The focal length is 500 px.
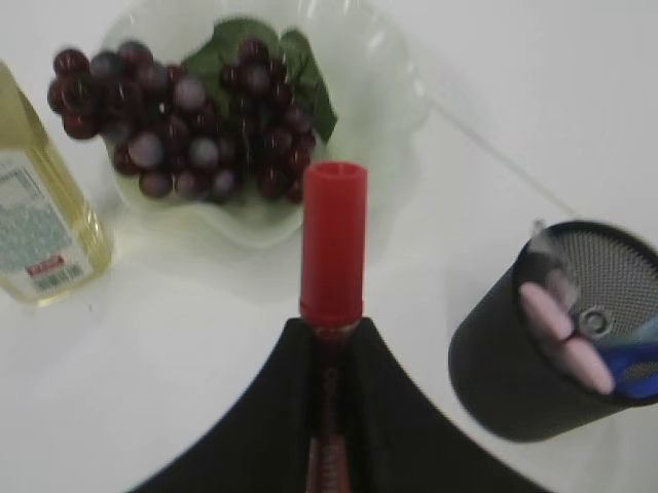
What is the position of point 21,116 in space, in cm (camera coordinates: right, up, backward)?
(-13.3, 4.8, -21.8)

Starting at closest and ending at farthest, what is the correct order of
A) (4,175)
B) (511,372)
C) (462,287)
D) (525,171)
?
(4,175)
(511,372)
(462,287)
(525,171)

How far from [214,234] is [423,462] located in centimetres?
29.0

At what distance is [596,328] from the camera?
21.6cm

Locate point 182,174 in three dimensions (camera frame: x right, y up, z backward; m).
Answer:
(-0.085, 0.030, -0.287)

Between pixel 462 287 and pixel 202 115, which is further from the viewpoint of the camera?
pixel 462 287

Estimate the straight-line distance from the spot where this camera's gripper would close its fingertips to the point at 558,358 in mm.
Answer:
140

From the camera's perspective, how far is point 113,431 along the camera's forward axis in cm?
27.5

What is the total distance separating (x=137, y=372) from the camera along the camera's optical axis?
0.959 feet

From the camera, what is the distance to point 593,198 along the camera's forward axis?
0.37 meters

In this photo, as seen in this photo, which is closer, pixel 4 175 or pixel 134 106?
pixel 4 175

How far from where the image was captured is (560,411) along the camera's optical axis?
0.777 ft

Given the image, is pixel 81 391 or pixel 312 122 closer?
pixel 81 391

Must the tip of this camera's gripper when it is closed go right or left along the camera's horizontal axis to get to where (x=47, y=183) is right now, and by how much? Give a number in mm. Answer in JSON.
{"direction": "left", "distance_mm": 131}

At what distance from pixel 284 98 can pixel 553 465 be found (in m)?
0.27

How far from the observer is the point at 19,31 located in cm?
42.3

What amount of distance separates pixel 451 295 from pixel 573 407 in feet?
0.37

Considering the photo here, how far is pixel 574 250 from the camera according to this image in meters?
0.24

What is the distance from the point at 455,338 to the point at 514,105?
213mm

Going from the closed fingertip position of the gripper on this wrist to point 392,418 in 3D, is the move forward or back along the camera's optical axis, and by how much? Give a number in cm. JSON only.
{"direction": "back", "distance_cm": 4.4}

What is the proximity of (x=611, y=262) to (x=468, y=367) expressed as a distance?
9.6cm

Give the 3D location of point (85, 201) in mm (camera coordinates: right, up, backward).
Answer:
(-137, 14, -284)

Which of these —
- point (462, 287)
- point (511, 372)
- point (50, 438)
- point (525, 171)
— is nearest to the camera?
point (511, 372)

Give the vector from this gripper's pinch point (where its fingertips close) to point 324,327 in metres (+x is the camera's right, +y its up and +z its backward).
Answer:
(0.000, 0.005, 0.016)

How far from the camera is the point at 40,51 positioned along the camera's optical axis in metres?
0.41

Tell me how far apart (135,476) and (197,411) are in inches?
1.68

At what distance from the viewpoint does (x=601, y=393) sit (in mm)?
208
